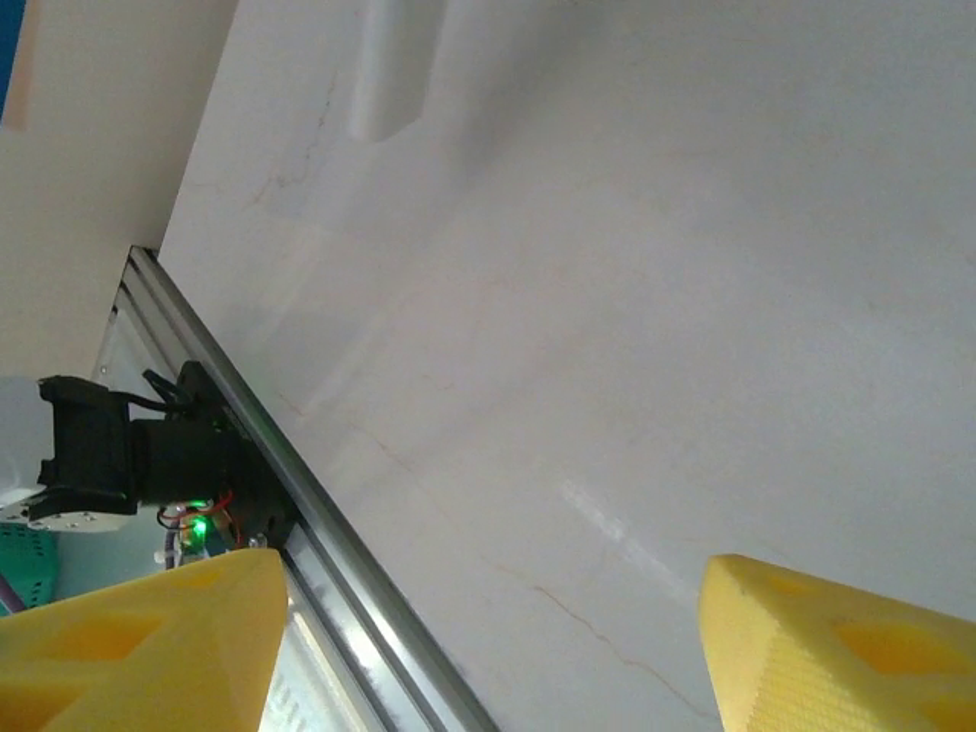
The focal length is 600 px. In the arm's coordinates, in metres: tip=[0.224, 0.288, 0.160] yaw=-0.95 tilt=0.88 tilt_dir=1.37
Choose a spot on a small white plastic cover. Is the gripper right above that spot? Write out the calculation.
Small white plastic cover: at (25, 412)
Where the gripper would land: (764, 508)
Error right in the image: about -0.349 m
Error up in the image: about 0.038 m
Image right, in the arm's axes = (cos(yaw), sin(yaw)) = (cos(-0.95), sin(-0.95)) = (0.582, -0.813)
Image up, in the arm's axes = (-sin(yaw), cos(yaw)) = (0.813, 0.582)
Move = error right * image right + error up * image up = -0.349 * (0.582, -0.813) + 0.038 * (0.813, 0.582) = (-0.172, 0.306) m
Goal = tip + move = (0.224, 0.288) + (-0.172, 0.306) = (0.052, 0.594) m
Length of the move = sqrt((-0.172)^2 + 0.306^2) = 0.351 m
Lined up (within 0.02 m)? 0.351 >= 0.02, so no
